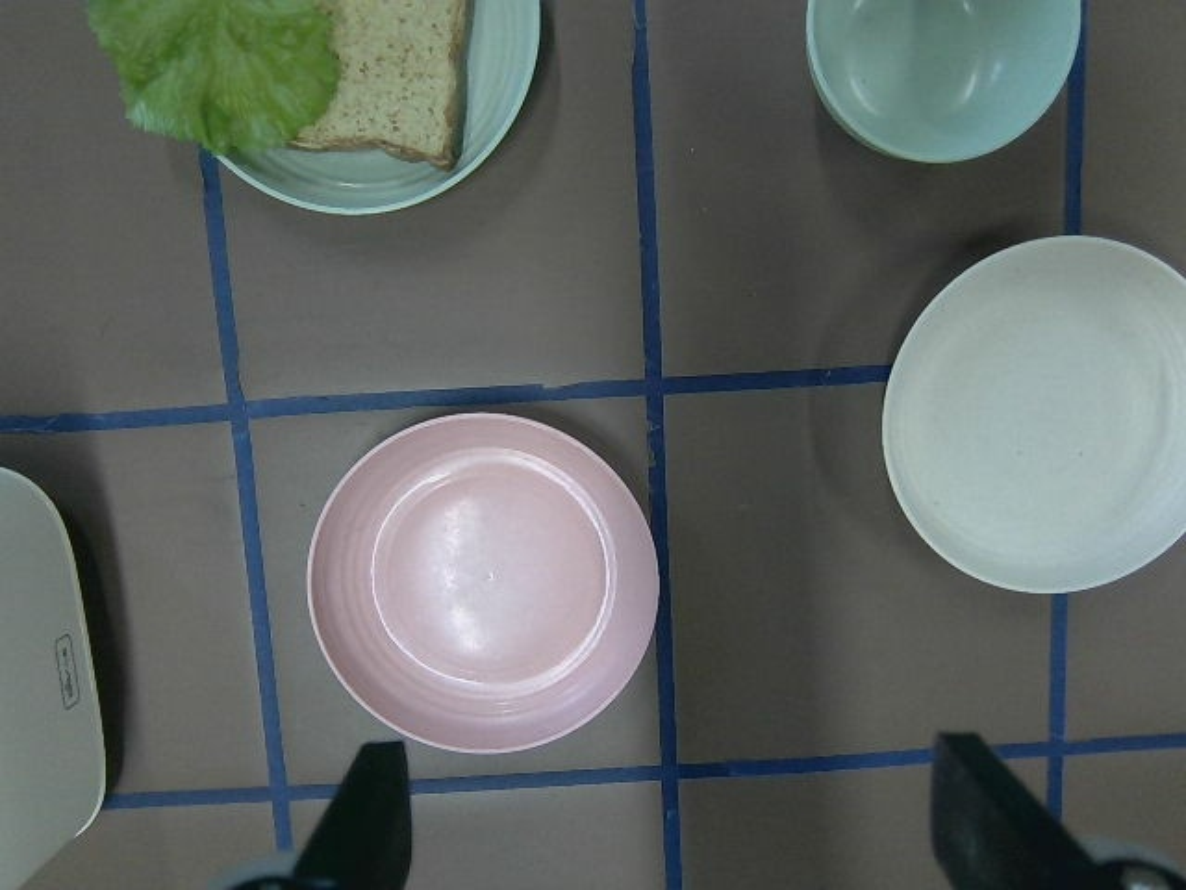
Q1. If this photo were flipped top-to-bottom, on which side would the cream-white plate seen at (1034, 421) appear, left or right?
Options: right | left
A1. right

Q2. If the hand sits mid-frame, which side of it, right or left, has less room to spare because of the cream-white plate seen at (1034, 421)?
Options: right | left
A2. right

